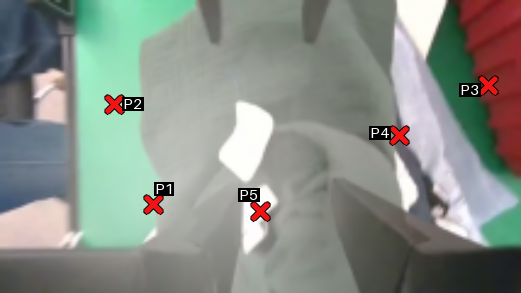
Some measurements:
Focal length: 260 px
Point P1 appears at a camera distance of 346 millimeters.
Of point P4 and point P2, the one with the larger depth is point P2.
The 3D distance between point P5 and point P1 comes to 216 millimeters.
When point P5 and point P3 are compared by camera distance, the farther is point P3.
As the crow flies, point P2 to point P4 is 352 millimeters.
